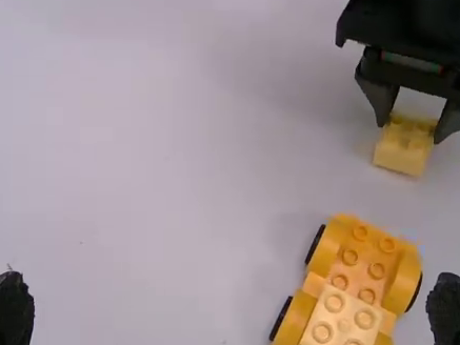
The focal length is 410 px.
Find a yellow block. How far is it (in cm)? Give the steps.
Position in the image: (402, 153)
Edge pixels: (397, 173), (411, 117)
Span in the image = √((411 - 397)² + (173 - 117)²) = 58 px
Real span ≈ 3.9 cm
Distance = focal length × real span / span in the image = 410 × 3.9 / 58 = 27.6 cm
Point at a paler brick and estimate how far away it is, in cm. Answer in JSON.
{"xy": [332, 341], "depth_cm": 19.8}
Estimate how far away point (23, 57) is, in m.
0.358
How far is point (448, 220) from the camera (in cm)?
26.4
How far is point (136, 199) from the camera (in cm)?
28.4
